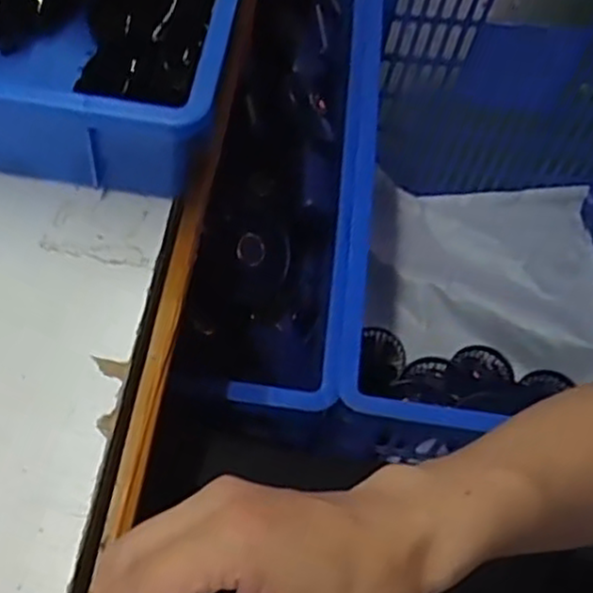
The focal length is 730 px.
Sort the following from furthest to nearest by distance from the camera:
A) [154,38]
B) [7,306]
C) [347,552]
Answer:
[154,38], [7,306], [347,552]

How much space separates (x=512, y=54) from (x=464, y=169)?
190mm

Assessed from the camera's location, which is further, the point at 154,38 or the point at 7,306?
the point at 154,38

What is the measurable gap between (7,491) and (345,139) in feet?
2.010

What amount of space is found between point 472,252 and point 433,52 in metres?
0.315

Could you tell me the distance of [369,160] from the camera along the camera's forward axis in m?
0.864

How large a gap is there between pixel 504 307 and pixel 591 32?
0.385 metres

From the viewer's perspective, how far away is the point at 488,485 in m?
0.319

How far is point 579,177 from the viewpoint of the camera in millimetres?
1360

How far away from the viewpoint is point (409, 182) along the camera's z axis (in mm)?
1346

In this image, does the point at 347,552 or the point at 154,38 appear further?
the point at 154,38

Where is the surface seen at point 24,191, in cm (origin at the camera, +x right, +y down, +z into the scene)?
(-18.6, -7.1, 49.5)

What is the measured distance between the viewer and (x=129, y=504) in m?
0.399

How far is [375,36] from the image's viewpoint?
3.321 ft

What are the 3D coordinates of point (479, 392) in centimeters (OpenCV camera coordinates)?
(25.0, 14.3, 109.0)

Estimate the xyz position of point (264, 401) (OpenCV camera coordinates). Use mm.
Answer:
(-30, 92, 635)

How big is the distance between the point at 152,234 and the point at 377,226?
2.707 ft

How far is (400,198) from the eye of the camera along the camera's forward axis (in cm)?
134.2

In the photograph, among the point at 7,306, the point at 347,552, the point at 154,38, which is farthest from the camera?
the point at 154,38

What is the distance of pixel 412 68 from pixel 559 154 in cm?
29.9

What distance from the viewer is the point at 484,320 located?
3.843 feet

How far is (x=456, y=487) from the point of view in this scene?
31.3 centimetres
